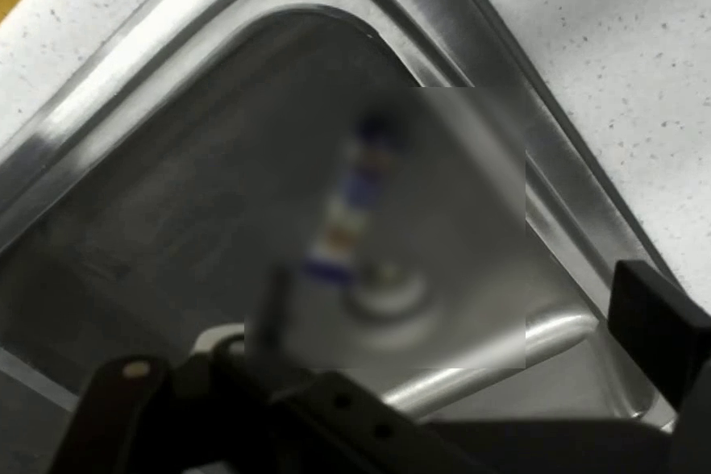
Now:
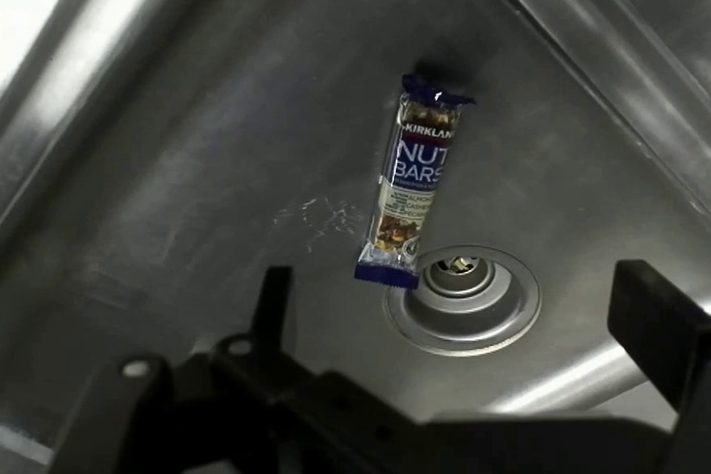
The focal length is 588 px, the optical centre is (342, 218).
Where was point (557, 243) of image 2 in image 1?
[460, 259]
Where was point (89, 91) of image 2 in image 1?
[146, 116]
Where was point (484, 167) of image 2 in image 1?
[411, 196]
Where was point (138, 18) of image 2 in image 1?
[189, 76]
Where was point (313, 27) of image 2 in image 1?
[295, 80]
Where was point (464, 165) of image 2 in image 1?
[396, 193]
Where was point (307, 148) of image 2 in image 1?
[279, 166]
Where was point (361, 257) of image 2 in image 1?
[311, 255]
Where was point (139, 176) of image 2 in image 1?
[143, 172]
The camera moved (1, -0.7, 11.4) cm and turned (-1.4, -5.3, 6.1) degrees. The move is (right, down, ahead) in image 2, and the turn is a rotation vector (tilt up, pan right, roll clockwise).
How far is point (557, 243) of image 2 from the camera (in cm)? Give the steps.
Same point in image 1: (460, 259)
Lens distortion: small
With the camera's turn undone = (460, 259) rotated by (1.4, 5.3, -6.1) degrees = (521, 229)
Disparity in x = 521 − 557 = -36 px
Pixels from centre = 521 − 342 = 179 px
Depth = (focal length × move right − pixels from centre × move ahead) ÷ disparity = (588 × 1 − 179 × 11.4) ÷ (-36) = (588 − 2040.6) ÷ (-36) = -1452.6 ÷ (-36) = 40.3 cm
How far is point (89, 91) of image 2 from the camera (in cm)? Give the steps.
Same point in image 1: (146, 116)
Lens distortion: small
With the camera's turn undone = (146, 116) rotated by (1.4, 5.3, -6.1) degrees = (194, 122)
Disparity in x = 194 − 89 = 105 px
Pixels from centre = 194 − 342 = -148 px
Depth = (focal length × move right − pixels from centre × move ahead) ÷ disparity = (588 × 1 − (-148) × 11.4) ÷ 105 = (588 − (-1687.2)) ÷ 105 = 2275.2 ÷ 105 = 21.7 cm
